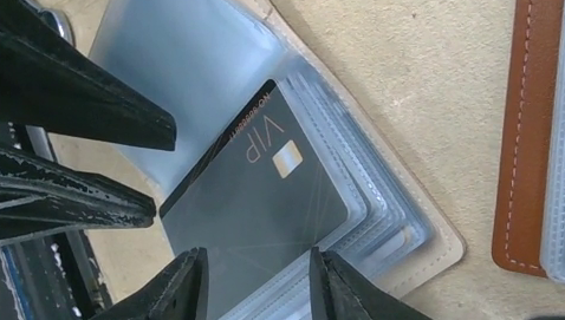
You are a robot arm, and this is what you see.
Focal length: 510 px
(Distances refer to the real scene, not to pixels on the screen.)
Distance (point (494, 169), point (435, 289)):
4 cm
point (521, 224) vs point (435, 289) farther:
point (435, 289)
estimated depth of point (512, 221):
14 cm
sensor-to-point (395, 196) distance:
15 cm
point (494, 169) observed depth:
15 cm
point (352, 158) camera range:
15 cm
